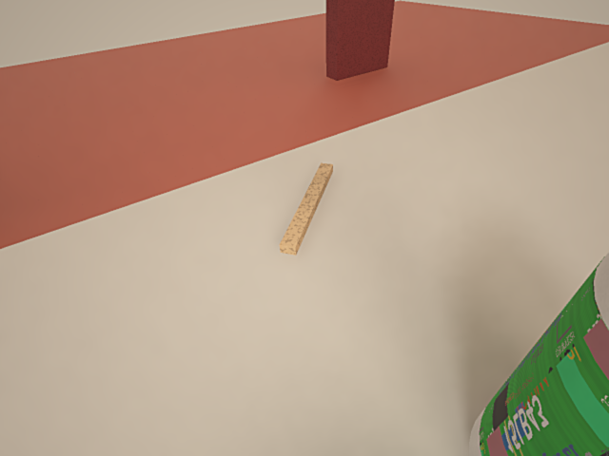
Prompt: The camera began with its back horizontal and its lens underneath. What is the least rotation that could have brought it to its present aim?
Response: About 49°

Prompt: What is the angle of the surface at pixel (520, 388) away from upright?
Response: About 0°

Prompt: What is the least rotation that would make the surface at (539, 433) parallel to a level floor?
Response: About 90°

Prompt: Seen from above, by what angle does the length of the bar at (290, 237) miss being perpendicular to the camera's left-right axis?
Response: About 19°

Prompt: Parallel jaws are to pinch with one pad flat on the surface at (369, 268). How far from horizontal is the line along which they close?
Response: About 90°

